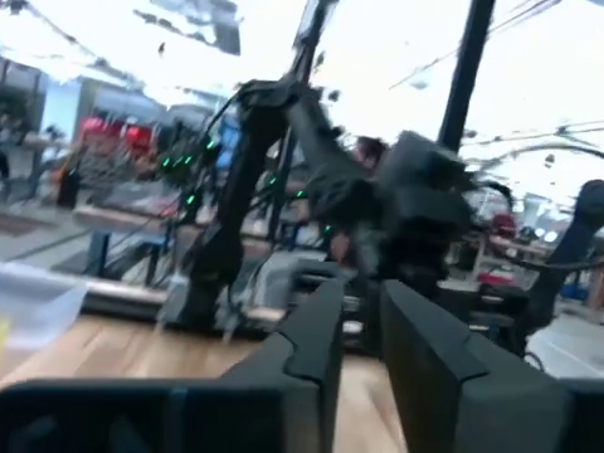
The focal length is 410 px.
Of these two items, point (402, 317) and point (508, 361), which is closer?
point (508, 361)

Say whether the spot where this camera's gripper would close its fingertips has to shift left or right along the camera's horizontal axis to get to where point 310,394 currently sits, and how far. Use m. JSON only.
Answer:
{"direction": "left", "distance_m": 0.017}

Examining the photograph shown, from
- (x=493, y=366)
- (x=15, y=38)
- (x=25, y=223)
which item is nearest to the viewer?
(x=493, y=366)

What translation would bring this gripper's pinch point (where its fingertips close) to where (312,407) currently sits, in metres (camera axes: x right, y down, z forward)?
(-0.017, 0.001, -0.062)

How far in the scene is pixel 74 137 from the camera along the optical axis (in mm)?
5161

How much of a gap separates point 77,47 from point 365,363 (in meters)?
5.559

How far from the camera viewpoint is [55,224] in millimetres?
4525

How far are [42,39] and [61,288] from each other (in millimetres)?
5483

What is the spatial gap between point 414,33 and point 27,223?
442.9cm

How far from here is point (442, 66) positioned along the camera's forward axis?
4.395 meters

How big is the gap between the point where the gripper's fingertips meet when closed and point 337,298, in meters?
0.022

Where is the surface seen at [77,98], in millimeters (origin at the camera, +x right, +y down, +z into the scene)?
(-2696, -1538, 5090)

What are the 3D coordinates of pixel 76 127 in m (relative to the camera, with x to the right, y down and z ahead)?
(-2.739, -1.201, 5.144)

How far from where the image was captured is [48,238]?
3977 millimetres

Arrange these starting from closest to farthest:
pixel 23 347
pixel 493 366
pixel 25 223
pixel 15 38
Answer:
1. pixel 493 366
2. pixel 23 347
3. pixel 25 223
4. pixel 15 38

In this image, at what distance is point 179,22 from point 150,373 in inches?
198.61

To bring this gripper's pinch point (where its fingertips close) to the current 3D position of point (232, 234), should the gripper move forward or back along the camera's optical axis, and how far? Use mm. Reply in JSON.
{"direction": "forward", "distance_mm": 574}

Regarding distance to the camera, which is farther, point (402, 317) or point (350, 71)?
point (350, 71)

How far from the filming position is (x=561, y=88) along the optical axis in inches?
162.79

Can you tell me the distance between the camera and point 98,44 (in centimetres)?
493.5

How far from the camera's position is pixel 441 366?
0.063 m

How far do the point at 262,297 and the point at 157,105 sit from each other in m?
5.001

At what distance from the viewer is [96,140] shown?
17.217ft

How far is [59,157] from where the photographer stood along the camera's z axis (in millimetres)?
5186

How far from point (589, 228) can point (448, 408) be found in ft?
2.726

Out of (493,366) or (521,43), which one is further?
(521,43)

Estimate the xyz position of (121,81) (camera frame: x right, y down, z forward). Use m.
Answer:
(-2.175, -1.758, 5.083)
